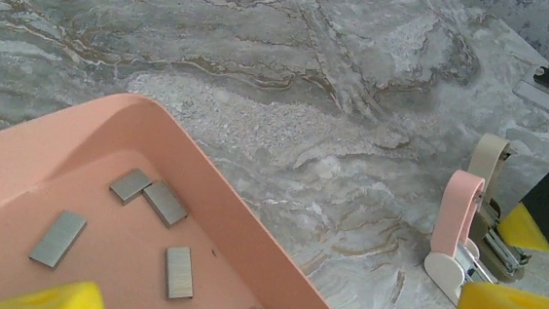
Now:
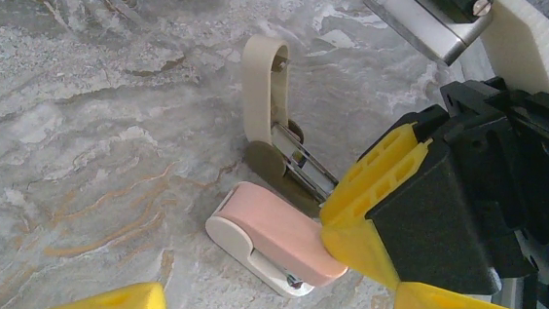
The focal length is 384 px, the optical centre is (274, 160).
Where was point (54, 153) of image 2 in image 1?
[337, 188]
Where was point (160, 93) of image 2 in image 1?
[395, 163]
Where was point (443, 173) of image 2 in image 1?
out of view
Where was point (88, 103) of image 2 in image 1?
[354, 161]
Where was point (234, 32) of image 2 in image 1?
[441, 130]
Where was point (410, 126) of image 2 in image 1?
moved
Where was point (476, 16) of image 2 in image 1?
moved
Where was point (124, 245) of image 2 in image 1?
[375, 258]
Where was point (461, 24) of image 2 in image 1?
moved
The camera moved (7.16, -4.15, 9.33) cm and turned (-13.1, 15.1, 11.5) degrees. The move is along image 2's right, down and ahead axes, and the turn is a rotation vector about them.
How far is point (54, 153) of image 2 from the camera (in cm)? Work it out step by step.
In image 1: (337, 188)
Lens distortion: small
With the camera's turn undone = (337, 188) rotated by (13.1, -15.1, -11.5) degrees = (231, 97)
Parallax in x = 231 - 54 = 177 px
Pixels from centre = 231 - 274 = -43 px
Depth = (focal length * move right - pixels from centre * move ahead) / parallax = (384 * 7.16 - (-43) * 9.33) / 177 = (2749.44 - (-401.19)) / 177 = 3150.63 / 177 = 17.8 cm
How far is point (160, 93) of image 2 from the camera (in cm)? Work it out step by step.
In image 1: (395, 163)
Lens distortion: small
With the camera's turn undone = (395, 163) rotated by (13.1, -15.1, -11.5) degrees = (282, 62)
Parallax in x = 282 - 160 = 122 px
Pixels from centre = 282 - 274 = 8 px
Depth = (focal length * move right - pixels from centre * move ahead) / parallax = (384 * 7.16 - 8 * 9.33) / 122 = (2749.44 - 74.64) / 122 = 2674.8 / 122 = 21.9 cm
